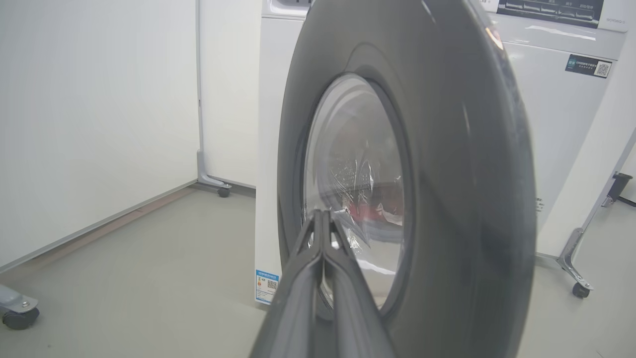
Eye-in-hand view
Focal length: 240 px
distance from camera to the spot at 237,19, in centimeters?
Close to 95 cm.
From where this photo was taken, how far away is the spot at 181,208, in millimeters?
975 mm or so.
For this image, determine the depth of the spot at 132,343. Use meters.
That's 0.49 m.
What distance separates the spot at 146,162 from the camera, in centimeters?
I'd estimate 94 cm.
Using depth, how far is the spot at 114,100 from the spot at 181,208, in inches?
About 17 in apart.
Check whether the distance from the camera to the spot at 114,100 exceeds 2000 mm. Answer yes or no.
no
